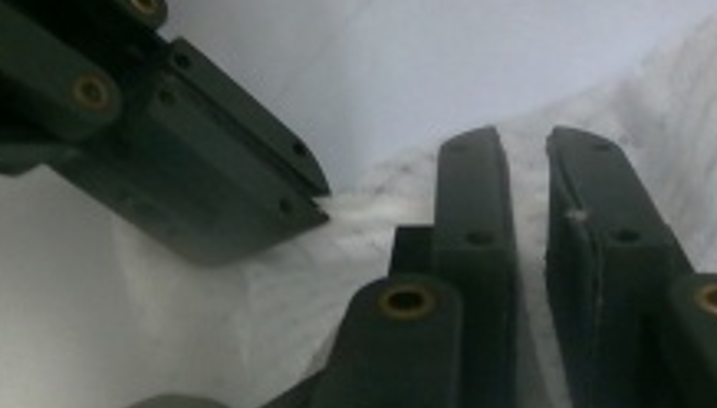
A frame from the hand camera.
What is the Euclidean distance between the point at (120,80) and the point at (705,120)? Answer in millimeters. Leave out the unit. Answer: 98
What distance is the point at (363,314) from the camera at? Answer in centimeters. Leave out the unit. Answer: 6.9
